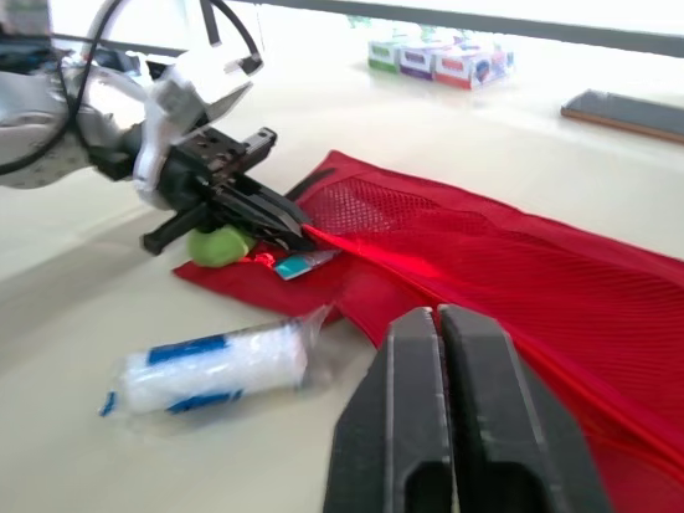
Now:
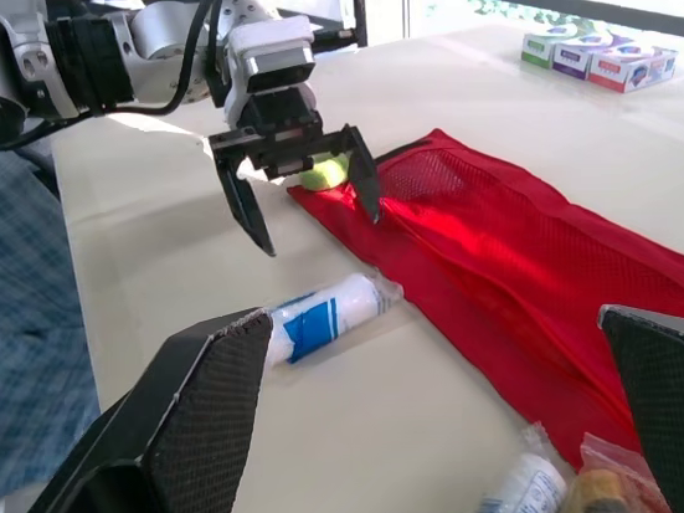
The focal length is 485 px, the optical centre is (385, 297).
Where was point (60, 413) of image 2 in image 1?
out of view
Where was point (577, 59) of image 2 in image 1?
[422, 60]
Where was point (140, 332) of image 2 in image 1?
out of view
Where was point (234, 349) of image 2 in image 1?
on the gripper
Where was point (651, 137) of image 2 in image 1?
[500, 127]
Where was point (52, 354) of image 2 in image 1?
out of view
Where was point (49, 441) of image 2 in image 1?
out of view
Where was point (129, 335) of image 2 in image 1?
out of view
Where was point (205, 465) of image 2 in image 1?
on the gripper
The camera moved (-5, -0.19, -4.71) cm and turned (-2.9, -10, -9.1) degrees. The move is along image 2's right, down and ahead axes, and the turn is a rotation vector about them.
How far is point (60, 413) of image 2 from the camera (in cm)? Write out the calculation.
Same point in image 1: out of view, so can't triangulate
Estimated depth ≈ 67.9 cm
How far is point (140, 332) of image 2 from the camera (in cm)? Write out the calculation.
Same point in image 1: out of view, so can't triangulate
Estimated depth ≈ 33.1 cm
